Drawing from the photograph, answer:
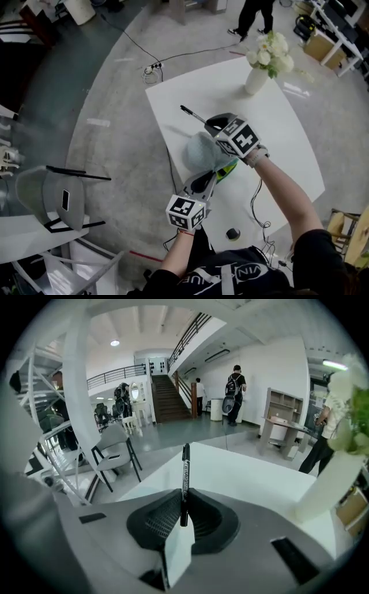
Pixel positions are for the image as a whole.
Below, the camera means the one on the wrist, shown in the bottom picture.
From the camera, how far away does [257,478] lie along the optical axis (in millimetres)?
206

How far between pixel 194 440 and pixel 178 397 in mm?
2765

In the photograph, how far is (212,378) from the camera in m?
2.89

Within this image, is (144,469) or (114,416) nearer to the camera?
(144,469)

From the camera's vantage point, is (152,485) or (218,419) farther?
(218,419)

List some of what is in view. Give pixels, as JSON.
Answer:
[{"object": "black marker pen", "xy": [184, 469]}]

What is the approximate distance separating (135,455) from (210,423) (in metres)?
2.11

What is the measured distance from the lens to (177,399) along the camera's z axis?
341.2cm

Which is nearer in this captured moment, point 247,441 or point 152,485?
point 152,485

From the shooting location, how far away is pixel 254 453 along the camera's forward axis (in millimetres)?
1582

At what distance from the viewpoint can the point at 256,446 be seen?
179.7 cm

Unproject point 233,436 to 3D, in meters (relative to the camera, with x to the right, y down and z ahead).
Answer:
(1.066, -0.226, 1.800)

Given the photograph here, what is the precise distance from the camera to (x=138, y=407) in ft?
7.96

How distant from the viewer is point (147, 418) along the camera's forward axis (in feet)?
9.47

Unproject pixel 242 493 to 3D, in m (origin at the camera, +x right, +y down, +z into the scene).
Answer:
(0.139, 0.116, 0.178)

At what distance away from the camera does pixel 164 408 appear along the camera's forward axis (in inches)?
120.40

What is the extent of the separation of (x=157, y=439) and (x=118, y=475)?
3.259ft

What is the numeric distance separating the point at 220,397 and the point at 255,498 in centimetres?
368.5
